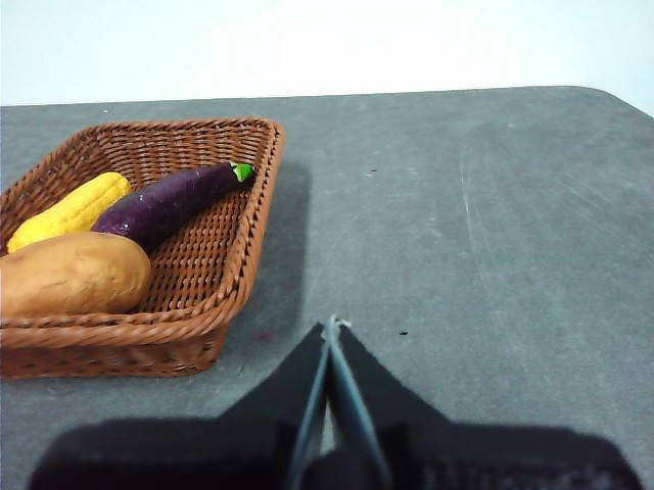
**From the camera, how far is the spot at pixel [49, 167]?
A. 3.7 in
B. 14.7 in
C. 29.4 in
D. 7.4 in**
B. 14.7 in

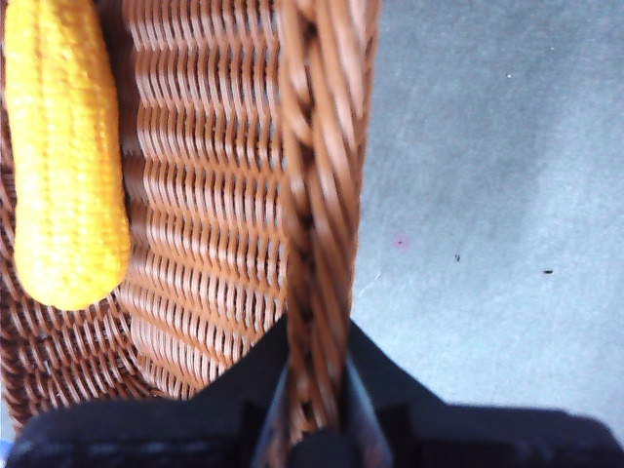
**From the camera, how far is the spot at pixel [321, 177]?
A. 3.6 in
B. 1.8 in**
A. 3.6 in

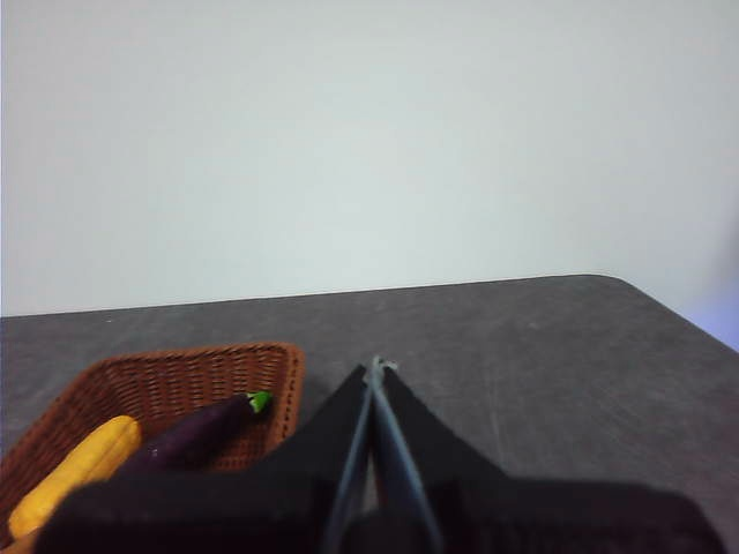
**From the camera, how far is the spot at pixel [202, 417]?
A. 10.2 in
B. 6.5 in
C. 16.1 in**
C. 16.1 in

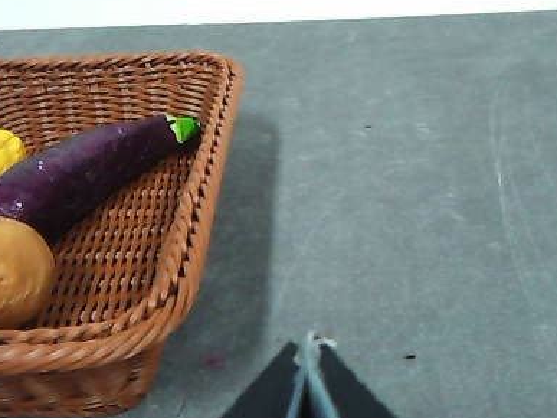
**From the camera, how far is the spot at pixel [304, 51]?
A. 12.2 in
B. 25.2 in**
B. 25.2 in

